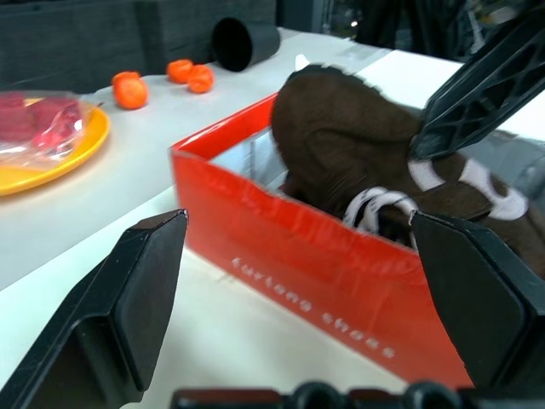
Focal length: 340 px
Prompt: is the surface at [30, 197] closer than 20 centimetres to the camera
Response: No.

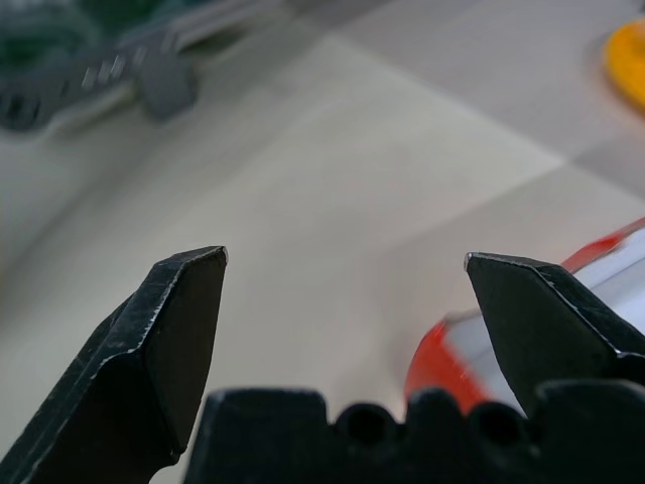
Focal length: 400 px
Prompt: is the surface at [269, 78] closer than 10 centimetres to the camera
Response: No.

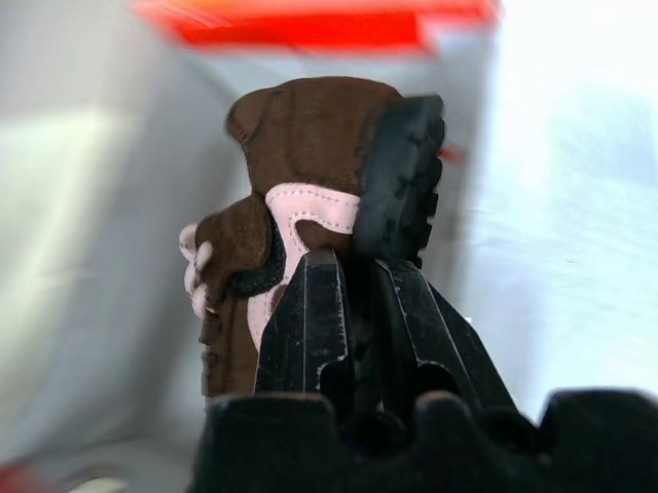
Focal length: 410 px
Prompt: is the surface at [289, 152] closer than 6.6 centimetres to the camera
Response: No.

